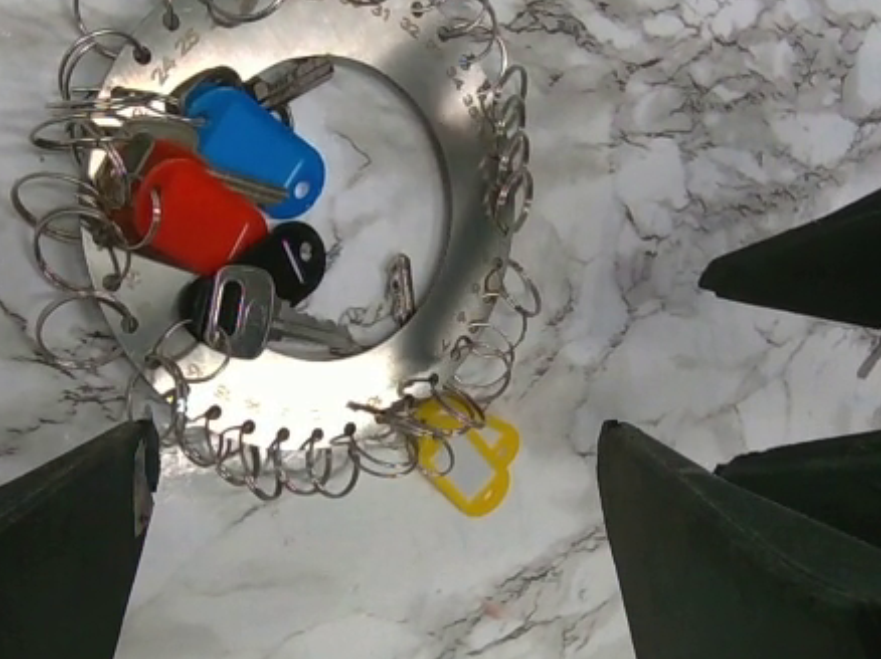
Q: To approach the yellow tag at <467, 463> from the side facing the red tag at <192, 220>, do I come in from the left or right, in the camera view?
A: Left.
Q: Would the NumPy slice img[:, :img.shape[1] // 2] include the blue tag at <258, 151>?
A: Yes.
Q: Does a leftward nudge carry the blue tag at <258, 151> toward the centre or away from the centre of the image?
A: Away from the centre.
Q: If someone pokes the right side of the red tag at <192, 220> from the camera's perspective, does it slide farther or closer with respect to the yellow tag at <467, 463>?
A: Farther.
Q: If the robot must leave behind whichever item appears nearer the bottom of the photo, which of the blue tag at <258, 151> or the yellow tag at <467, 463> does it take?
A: The blue tag.
